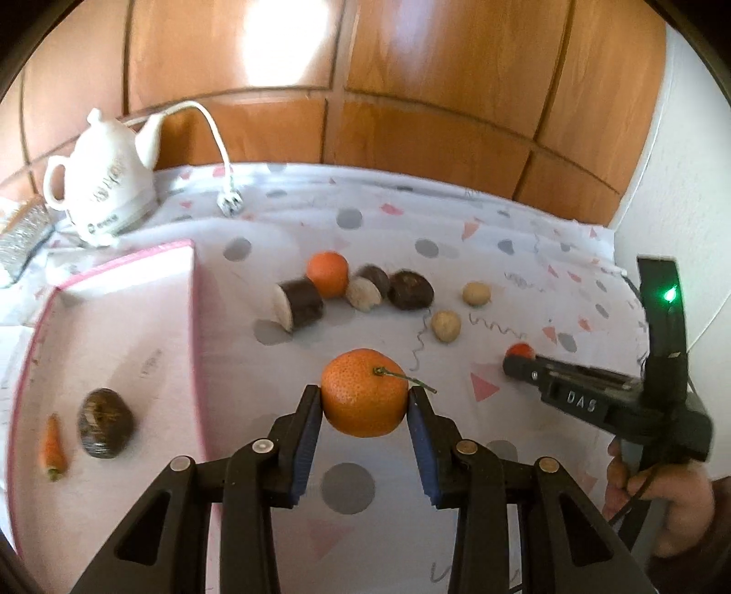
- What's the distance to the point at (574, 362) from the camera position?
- The point at (574, 362) has a depth from the camera of 23.7 cm.
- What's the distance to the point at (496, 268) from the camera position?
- The point at (496, 268) has a depth from the camera of 33.0 cm.
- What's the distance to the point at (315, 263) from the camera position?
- The point at (315, 263) has a depth from the camera of 22.0 cm.
